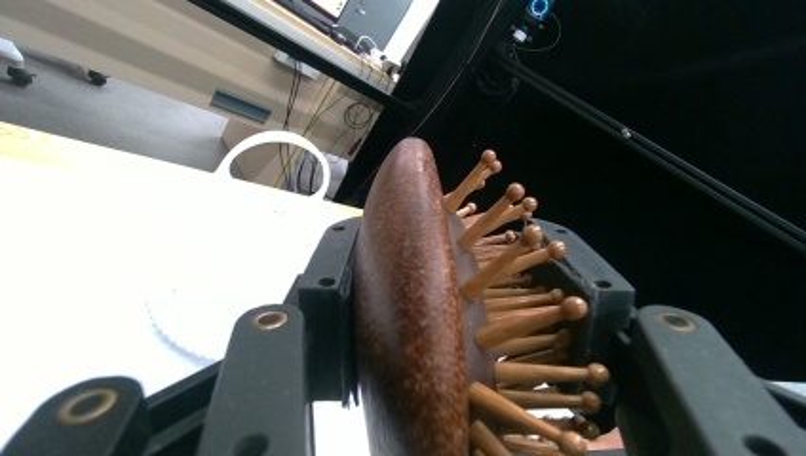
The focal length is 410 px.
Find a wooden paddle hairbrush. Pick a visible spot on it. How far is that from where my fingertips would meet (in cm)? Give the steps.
Where the fingertips would meet: at (439, 255), depth ≈ 11.4 cm
Wooden paddle hairbrush: at (460, 363), depth ≈ 6.4 cm
Forward = object depth − fingertip depth = 6.4 − 11.4 = -5.0 cm
Right of the fingertips ≈ -0.1 cm
Down from the fingertips ≈ 1.4 cm
Straight-line distance = √(forward² + right² + down²) = √((-5.0)² + (-0.1)² + 1.4²) = 5.2 cm
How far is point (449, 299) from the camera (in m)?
0.069
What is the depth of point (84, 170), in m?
0.376
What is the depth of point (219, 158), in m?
1.870
